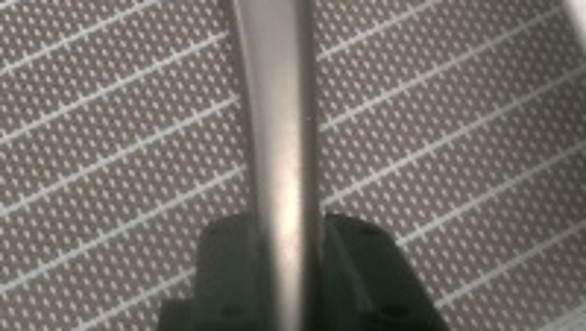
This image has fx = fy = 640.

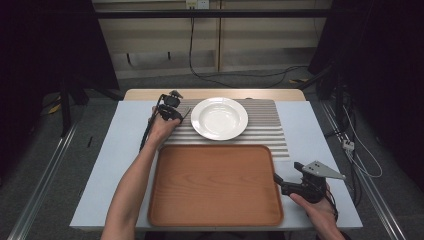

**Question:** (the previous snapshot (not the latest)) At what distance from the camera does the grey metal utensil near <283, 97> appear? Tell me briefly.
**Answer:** Estimated at 11cm.

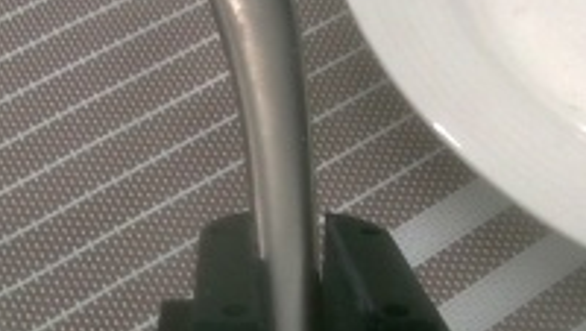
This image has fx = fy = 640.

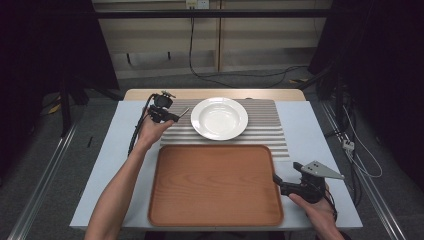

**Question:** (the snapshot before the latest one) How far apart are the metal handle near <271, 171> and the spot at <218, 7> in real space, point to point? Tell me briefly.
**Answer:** Somewhere around 4cm.

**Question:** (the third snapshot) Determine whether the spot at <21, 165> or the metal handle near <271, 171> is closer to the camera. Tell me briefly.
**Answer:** Closer: the metal handle near <271, 171>

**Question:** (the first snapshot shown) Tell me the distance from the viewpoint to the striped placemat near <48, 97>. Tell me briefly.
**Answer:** About 12cm.

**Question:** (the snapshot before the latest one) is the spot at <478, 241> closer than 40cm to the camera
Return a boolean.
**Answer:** True

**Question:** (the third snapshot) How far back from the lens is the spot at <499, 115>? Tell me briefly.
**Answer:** Roughly 15cm.

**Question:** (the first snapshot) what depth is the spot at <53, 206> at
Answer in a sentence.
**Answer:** The camera is 11cm from the spot at <53, 206>.

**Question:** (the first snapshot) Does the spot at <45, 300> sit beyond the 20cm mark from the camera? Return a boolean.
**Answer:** False

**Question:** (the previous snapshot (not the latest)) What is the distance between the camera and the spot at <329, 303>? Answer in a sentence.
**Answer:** The camera is 9cm from the spot at <329, 303>.

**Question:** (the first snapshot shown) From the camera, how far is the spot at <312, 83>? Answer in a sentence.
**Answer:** It's 11cm away.

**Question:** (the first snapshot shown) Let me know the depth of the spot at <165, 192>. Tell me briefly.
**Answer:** 11cm.

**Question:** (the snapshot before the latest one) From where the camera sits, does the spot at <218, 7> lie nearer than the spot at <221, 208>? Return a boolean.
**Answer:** True

